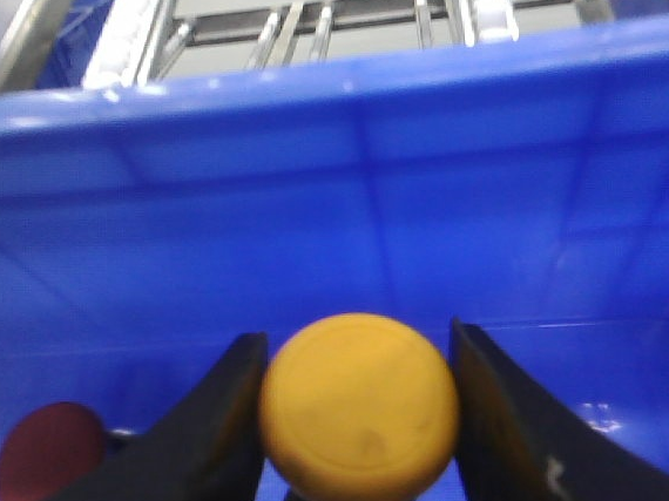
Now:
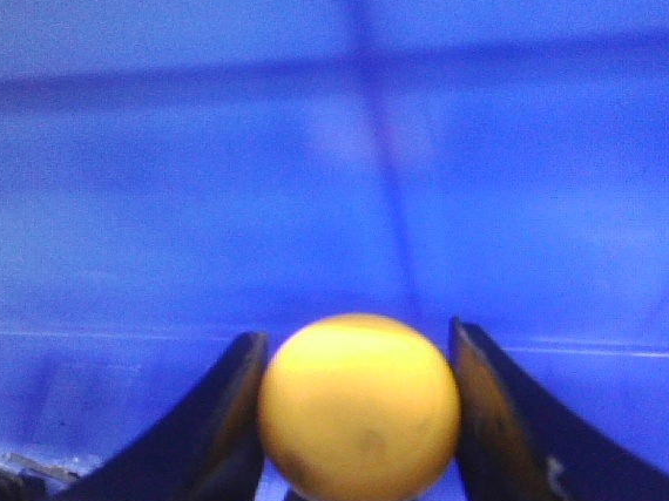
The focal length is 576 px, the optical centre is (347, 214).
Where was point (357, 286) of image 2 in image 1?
[358, 300]
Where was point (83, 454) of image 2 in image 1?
hidden
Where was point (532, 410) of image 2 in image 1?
on the gripper
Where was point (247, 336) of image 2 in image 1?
on the gripper
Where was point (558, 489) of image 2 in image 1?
on the gripper
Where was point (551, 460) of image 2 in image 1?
on the gripper
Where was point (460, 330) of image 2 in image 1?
on the gripper
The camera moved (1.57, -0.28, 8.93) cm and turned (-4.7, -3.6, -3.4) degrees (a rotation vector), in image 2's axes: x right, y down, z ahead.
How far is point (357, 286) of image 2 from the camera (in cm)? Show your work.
In image 1: (358, 300)
Lens distortion: small
With the camera's turn undone = (358, 300) rotated by (4.7, 3.6, 3.4) degrees = (390, 254)
Parallax in x = 390 − 357 = 33 px
Pixels from centre = 390 − 347 = 43 px
Depth = (focal length × move right − pixels from centre × move ahead) ÷ parallax = (576 × 1.57 − 43 × 8.93) ÷ 33 = (904.32 − 383.99) ÷ 33 = 520.33 ÷ 33 = 15.8 cm
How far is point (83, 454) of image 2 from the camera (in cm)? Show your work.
In image 1: hidden, so can't triangulate
Depth ≈ 19.5 cm
